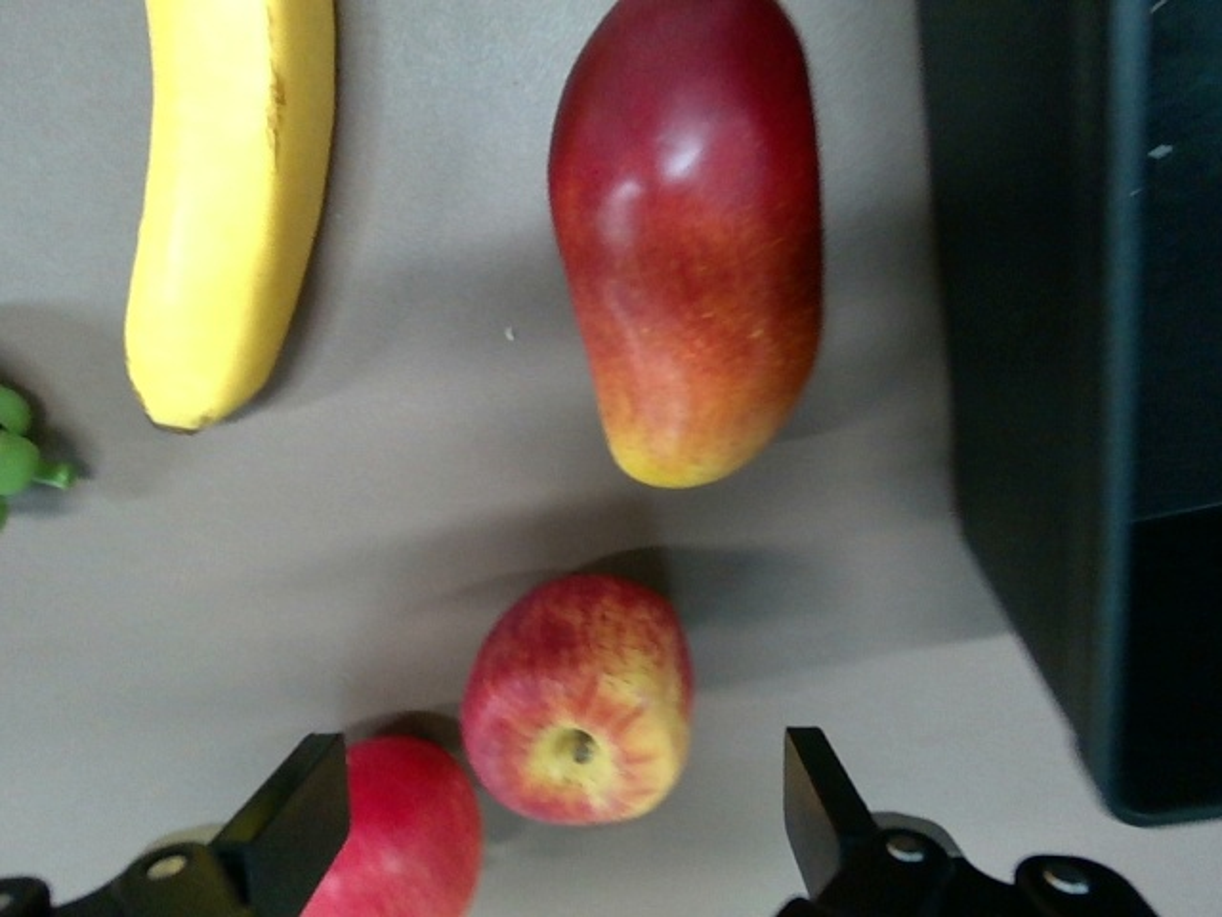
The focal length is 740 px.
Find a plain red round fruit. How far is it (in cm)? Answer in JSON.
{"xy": [392, 841], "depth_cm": 23.8}
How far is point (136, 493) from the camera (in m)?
0.246
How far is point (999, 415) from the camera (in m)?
0.182
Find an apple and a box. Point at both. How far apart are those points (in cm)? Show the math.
Apple: at (577, 702), depth ≈ 20.1 cm
Box: at (1089, 383), depth ≈ 12.9 cm
Offset across the image ≈ 12.2 cm
Depth offset = 20.1 − 12.9 = 7.2 cm
Straight-line distance = √(offset across the image² + depth offset²) = √(12.2² + 7.2²) = 14.2 cm
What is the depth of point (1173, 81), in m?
0.189
